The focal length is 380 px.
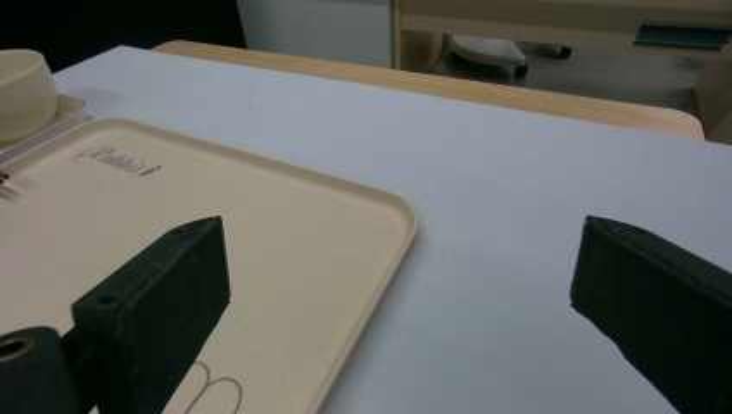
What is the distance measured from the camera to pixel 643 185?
290 mm

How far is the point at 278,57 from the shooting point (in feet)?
1.912

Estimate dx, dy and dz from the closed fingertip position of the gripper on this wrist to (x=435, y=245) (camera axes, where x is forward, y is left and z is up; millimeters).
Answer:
(146, -40, -20)

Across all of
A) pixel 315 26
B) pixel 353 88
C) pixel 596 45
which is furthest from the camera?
pixel 315 26

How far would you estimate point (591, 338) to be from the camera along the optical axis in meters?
0.203

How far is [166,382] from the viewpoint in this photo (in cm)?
6.7

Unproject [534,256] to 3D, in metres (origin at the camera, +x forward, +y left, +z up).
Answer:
(0.247, -0.112, -0.033)

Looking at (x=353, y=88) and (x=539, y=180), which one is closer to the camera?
(x=539, y=180)

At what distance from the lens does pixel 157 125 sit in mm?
407

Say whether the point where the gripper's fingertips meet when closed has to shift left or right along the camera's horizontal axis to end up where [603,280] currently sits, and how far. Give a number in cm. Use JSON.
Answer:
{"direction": "right", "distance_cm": 4.4}

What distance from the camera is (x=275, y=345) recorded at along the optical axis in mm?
210

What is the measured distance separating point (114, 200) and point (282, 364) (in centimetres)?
21.9

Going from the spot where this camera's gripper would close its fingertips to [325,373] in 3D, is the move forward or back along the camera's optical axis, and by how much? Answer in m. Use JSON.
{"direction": "forward", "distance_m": 0.085}

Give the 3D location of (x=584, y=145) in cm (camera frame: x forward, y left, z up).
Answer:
(33.1, -19.4, 5.4)

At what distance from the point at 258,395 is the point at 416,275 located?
0.375 ft

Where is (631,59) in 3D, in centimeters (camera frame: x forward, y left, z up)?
(177.8, -126.9, 70.4)

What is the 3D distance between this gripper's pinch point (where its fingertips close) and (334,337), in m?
0.123

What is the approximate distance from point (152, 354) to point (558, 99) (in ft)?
1.569

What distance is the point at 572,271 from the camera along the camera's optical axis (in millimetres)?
236

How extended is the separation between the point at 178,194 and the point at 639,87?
1894 mm

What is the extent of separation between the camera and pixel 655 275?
0.232 feet

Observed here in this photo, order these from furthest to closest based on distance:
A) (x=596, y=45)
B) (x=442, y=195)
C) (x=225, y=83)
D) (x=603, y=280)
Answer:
1. (x=596, y=45)
2. (x=225, y=83)
3. (x=442, y=195)
4. (x=603, y=280)

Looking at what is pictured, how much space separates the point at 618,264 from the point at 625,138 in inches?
12.72

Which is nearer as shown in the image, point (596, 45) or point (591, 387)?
point (591, 387)

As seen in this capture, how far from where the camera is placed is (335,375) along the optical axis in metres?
0.187

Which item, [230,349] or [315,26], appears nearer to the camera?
[230,349]

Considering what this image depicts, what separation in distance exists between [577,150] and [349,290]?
0.238 m
